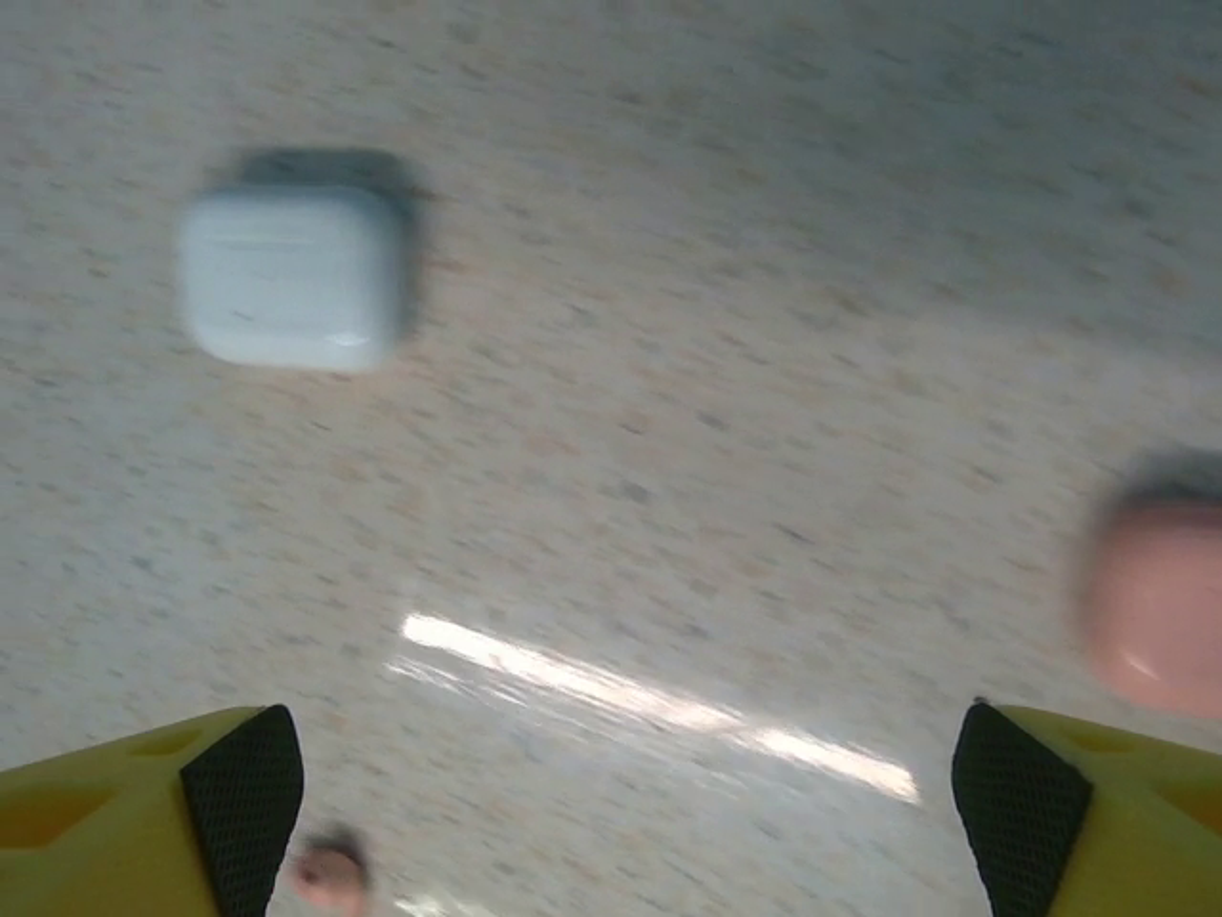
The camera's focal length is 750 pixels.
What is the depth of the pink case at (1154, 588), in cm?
15.5
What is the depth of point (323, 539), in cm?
21.0
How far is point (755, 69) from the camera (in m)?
0.165
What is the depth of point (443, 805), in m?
0.216
